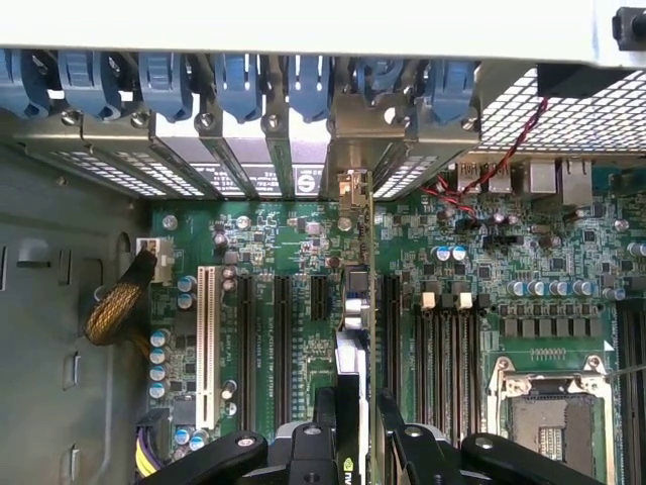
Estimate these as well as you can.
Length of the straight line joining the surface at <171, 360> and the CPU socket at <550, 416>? Somewhere around 22.1 cm.
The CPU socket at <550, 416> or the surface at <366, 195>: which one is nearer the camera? The surface at <366, 195>, it seems.
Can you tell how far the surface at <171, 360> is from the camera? It's roughly 21.9 cm from the lens.
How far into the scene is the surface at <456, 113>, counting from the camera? 11.6 cm or so.
